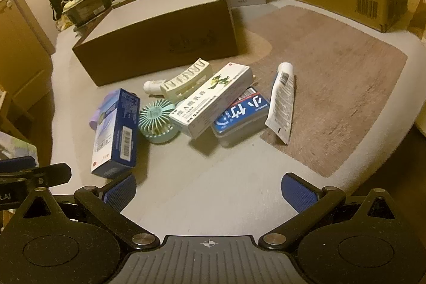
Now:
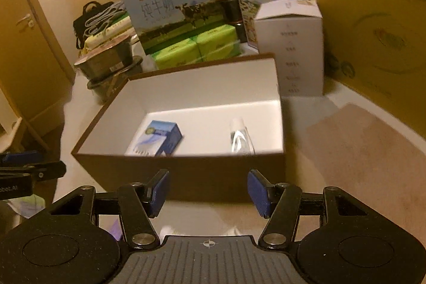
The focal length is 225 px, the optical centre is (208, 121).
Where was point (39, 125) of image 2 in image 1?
[21, 101]
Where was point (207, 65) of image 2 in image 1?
out of view
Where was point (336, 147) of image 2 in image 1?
[277, 26]
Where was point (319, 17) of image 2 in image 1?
out of view
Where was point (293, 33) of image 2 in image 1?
out of view
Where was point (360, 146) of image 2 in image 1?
[296, 24]
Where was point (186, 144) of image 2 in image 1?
hidden
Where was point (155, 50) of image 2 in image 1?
out of view
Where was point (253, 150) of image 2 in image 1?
hidden
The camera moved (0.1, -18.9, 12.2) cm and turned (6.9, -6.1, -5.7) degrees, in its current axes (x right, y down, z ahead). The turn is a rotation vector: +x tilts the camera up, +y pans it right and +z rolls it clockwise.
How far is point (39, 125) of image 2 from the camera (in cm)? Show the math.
Same point in image 1: (21, 101)
Lens distortion: too large to triangulate
Estimated depth ≈ 165.9 cm
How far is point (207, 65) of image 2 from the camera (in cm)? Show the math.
Same point in image 1: out of view, so can't triangulate
Estimated depth ≈ 45.2 cm
